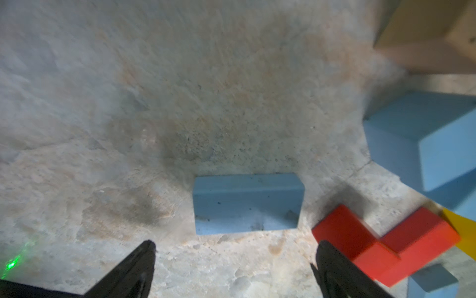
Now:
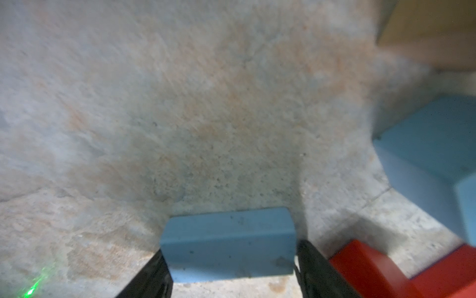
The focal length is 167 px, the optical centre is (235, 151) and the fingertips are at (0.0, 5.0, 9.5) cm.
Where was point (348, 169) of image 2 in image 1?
[344, 143]
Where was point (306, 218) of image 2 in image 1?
[307, 184]
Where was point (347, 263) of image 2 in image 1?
[336, 221]
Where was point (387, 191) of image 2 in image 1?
[368, 164]
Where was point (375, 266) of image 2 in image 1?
[357, 220]
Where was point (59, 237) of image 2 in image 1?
[79, 192]
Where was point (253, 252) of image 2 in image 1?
[268, 204]
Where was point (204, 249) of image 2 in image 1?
[229, 199]
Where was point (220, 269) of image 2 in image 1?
[239, 221]
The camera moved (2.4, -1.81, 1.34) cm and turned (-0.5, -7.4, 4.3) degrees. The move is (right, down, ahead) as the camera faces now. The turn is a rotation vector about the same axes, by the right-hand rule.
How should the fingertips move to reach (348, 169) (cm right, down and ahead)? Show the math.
Same point in image 1: (344, 143)
Lens distortion: small
With the camera's turn undone = (344, 143) rotated by (0.5, 7.4, -4.3) degrees = (377, 131)
Disparity in y = 131 − 169 = -38 px
Pixels from centre = 131 − 151 = -20 px
Depth = (focal length × move down − pixels from centre × move ahead) ÷ disparity = (167 × (-1.81) − (-20) × 1.34) ÷ (-38) = (-302.27 − (-26.8)) ÷ (-38) = -275.47 ÷ (-38) = 7.2 cm
Right of the camera = (x − centre x) × depth ÷ focal length = (348 − 235) × 7.2 ÷ 167 = 4.9 cm
Down from the camera = (y − centre y) × depth ÷ focal length = (169 − 151) × 7.2 ÷ 167 = 0.8 cm
From the fingertips = (right, down, depth) − fingertips = (4.9, 0.8, 7.2) − (0.0, 5.0, 9.5) = (4.9, -4.2, -2.3) cm
Between the fingers? no
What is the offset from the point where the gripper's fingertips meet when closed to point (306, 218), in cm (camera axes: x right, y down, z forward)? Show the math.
Same point in image 1: (307, 184)
Lens distortion: small
With the camera's turn undone = (307, 184) rotated by (0.5, 7.4, -4.3) degrees = (337, 178)
Disparity in y = 178 − 218 = -40 px
Pixels from centre = 178 − 151 = 27 px
Depth = (focal length × move down − pixels from centre × move ahead) ÷ disparity = (167 × (-1.81) − 27 × 1.34) ÷ (-40) = (-302.27 − 36.18) ÷ (-40) = -338.45 ÷ (-40) = 8.5 cm
Right of the camera ≈ 3.6 cm
Down from the camera ≈ 3.2 cm
From the fingertips = (right, down, depth) − fingertips = (3.6, 3.2, 8.5) − (0.0, 5.0, 9.5) = (3.6, -1.8, -1.0) cm
Between the fingers? no
